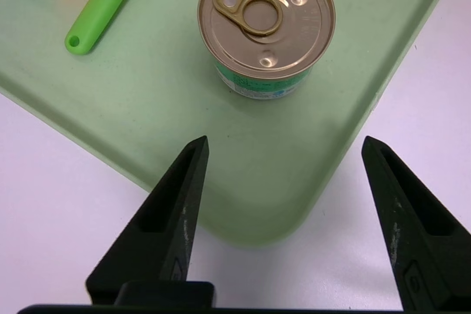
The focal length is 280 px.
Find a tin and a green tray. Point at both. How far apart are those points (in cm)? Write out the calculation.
Tin: at (267, 36), depth ≈ 12.5 cm
Green tray: at (134, 97), depth ≈ 16.8 cm
Offset across the image ≈ 8.0 cm
Depth offset = 16.8 - 12.5 = 4.3 cm
Straight-line distance = √(offset across the image² + depth offset²) = √(8.0² + 4.3²) = 9.1 cm
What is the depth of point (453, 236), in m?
0.081
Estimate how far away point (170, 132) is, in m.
0.167
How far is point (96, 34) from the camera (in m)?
0.163
